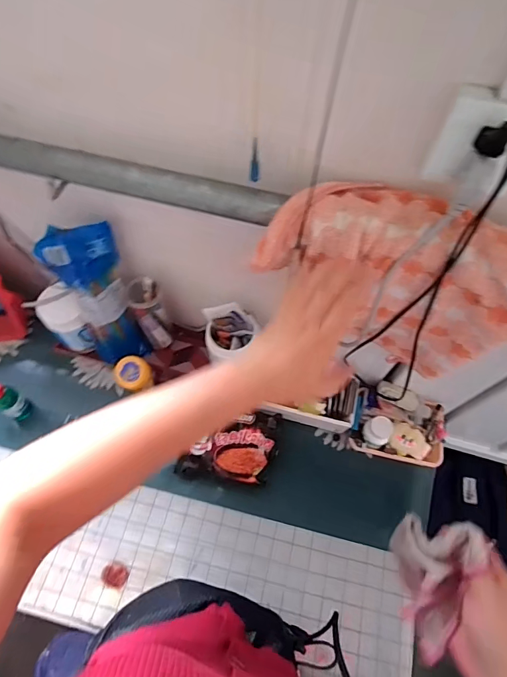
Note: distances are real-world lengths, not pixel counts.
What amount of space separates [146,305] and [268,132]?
15.60 inches

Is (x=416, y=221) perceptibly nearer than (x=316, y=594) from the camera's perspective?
Yes

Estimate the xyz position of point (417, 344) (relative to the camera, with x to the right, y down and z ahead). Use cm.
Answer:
(22.9, 0.8, 54.1)

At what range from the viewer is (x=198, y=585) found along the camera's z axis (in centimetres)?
54.4

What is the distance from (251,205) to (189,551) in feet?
1.90

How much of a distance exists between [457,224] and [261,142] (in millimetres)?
223

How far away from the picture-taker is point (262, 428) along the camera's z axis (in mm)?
734

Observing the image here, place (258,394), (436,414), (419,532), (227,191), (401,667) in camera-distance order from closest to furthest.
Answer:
(258,394), (419,532), (227,191), (401,667), (436,414)

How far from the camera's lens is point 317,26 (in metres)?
0.29

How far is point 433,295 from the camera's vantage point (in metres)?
0.46

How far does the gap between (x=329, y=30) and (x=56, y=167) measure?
1.209 ft

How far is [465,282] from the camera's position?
0.43 metres

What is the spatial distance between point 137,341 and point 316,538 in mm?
508

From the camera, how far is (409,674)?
23.53 inches

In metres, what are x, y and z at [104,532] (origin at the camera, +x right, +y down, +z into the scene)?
(-0.261, 0.340, 0.685)

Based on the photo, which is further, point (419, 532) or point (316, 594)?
point (316, 594)

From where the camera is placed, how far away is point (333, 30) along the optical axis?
0.29m

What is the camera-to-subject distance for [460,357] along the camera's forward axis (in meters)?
0.50

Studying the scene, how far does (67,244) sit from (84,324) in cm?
18.3

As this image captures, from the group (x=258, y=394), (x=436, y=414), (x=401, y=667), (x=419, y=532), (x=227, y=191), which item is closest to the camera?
(x=258, y=394)

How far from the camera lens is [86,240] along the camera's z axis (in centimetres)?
61.7

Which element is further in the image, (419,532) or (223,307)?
(223,307)

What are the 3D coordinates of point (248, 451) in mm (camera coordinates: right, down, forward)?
(-9, 207, 713)
